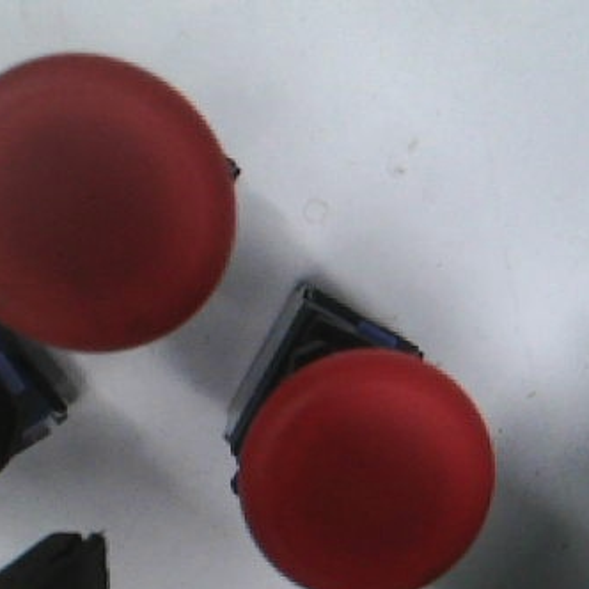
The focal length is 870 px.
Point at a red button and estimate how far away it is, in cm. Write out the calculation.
Position in the image: (89, 212)
Opposite edges: (86, 55), (86, 348)
Apparent size = 348 - 55 = 293 px
True size ≈ 3.8 cm
Distance = focal length × true size / apparent size = 870 × 3.8 / 293 = 11.3 cm
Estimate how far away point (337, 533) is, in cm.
12.8
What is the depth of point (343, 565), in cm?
12.9
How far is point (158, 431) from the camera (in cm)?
19.8
